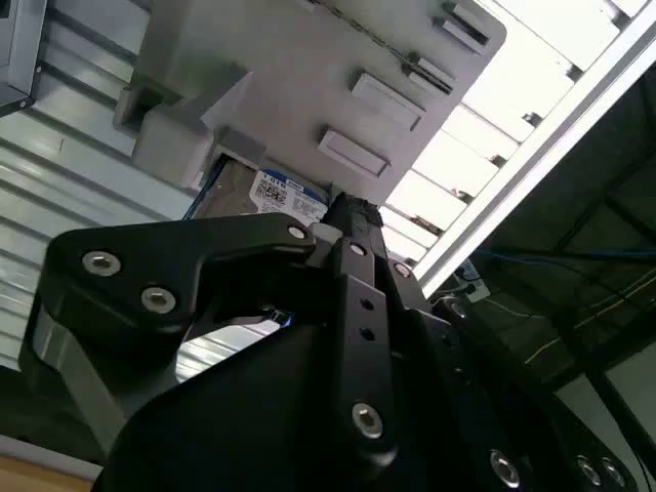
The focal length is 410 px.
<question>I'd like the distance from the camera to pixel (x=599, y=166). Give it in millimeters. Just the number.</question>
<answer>1168</answer>
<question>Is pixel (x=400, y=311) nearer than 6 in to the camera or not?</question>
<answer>Yes</answer>
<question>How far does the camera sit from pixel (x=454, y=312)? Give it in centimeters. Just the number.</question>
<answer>11.5</answer>
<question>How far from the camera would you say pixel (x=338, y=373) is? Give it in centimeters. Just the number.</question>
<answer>7.0</answer>
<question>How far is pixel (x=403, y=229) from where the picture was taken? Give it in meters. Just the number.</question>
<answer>0.371</answer>
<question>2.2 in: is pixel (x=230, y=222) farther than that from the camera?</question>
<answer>Yes</answer>
